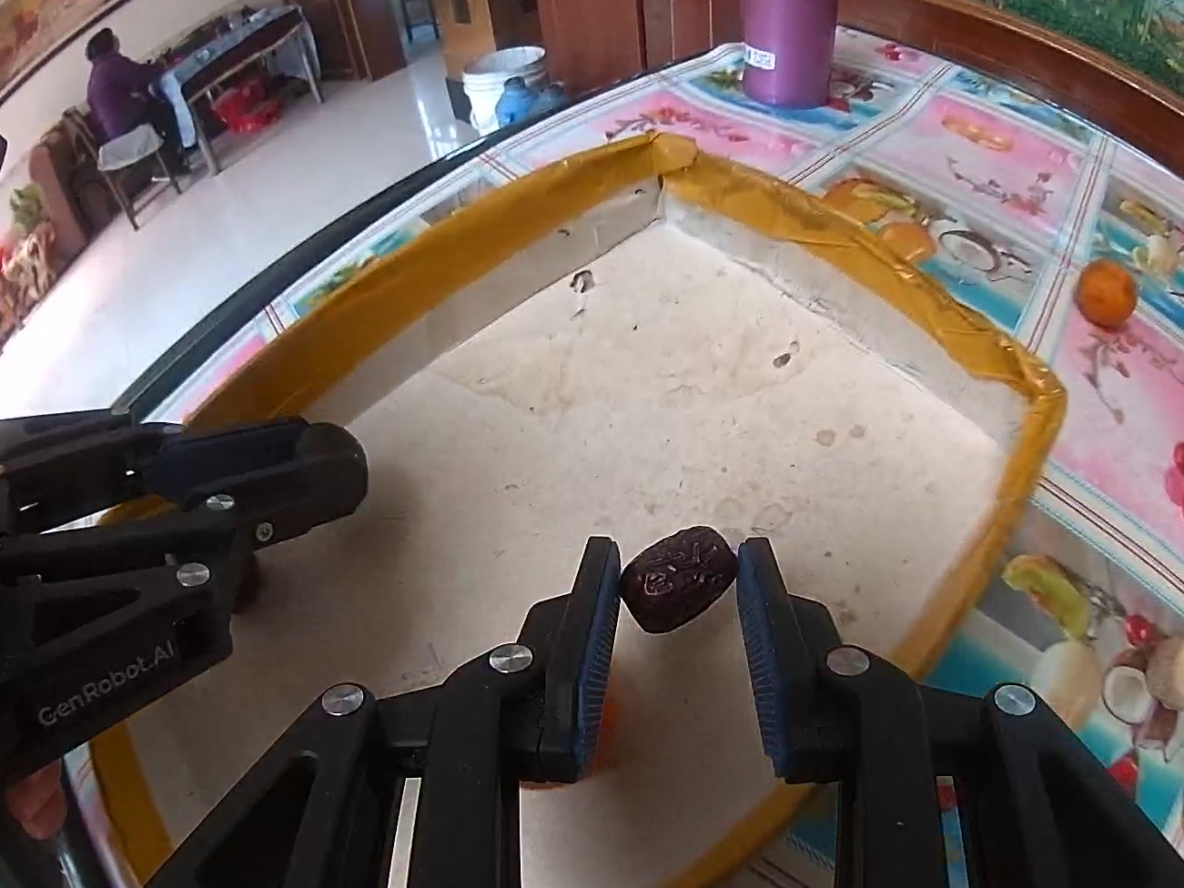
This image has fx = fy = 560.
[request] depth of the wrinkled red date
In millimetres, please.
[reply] 112 mm.
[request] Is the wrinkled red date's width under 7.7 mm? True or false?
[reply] False.
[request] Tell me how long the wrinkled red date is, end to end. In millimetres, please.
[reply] 26 mm.
